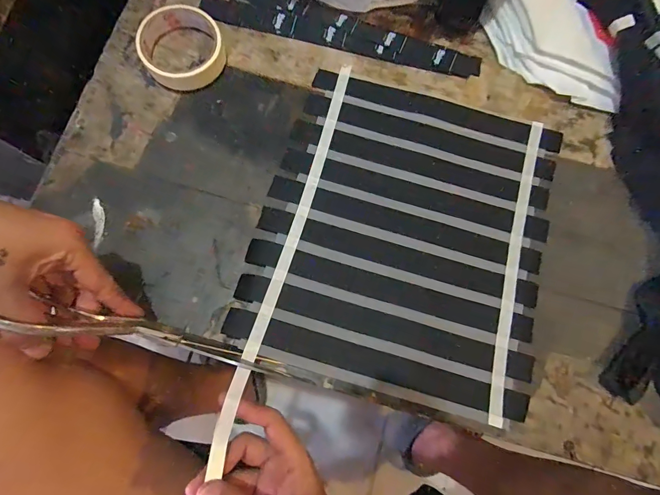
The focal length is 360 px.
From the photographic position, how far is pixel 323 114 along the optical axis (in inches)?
15.87

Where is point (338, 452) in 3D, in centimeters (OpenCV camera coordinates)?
(1.7, 39.2, 67.8)

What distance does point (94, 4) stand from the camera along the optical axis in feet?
1.566

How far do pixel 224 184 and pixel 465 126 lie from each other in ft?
0.930

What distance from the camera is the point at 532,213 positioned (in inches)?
15.12

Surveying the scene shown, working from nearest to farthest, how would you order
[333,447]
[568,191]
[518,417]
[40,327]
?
[40,327]
[518,417]
[568,191]
[333,447]

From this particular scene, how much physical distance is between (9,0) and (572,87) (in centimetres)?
63.8

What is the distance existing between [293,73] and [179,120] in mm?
142

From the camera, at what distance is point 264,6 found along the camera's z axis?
0.427 metres

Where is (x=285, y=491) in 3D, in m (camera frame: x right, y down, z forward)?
(-0.034, 0.189, 0.275)

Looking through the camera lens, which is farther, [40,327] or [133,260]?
[133,260]

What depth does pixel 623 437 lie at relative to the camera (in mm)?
329

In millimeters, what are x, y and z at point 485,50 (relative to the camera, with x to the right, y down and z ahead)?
(188, -238, 429)

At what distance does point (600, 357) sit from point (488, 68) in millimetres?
340

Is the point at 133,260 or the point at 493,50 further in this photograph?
the point at 493,50

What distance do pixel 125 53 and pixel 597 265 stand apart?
0.572m

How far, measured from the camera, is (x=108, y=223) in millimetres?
363

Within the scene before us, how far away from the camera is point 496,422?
1.067 feet

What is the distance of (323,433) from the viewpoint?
0.685 metres

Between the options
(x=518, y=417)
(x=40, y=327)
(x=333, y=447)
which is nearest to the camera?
(x=40, y=327)

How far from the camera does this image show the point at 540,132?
1.333 feet

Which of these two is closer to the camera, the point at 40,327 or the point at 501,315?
the point at 40,327

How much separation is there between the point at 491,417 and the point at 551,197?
0.795ft
